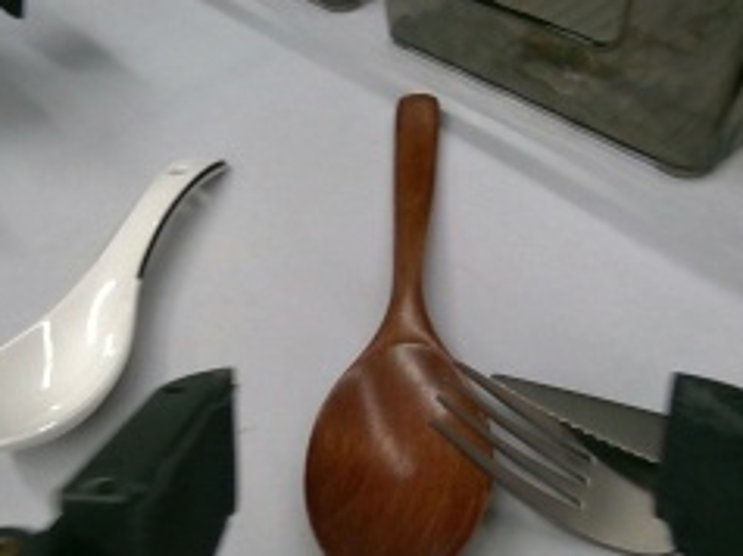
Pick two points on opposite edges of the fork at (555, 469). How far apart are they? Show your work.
True size: about 1.8 cm
Edges: (532, 504), (577, 440)
Size in the image = sqrt((577 - 532)^2 + (504 - 440)^2) = 78 px
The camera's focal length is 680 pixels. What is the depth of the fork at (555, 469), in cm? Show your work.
Depth = focal length * true size / size in the image = 680 * 1.8 / 78 = 15.7 cm
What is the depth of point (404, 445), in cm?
14.9
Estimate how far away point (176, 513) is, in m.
0.07
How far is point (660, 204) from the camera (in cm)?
20.6
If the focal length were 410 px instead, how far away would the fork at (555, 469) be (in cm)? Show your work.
Depth = focal length * true size / size in the image = 410 * 1.8 / 78 = 9.5 cm
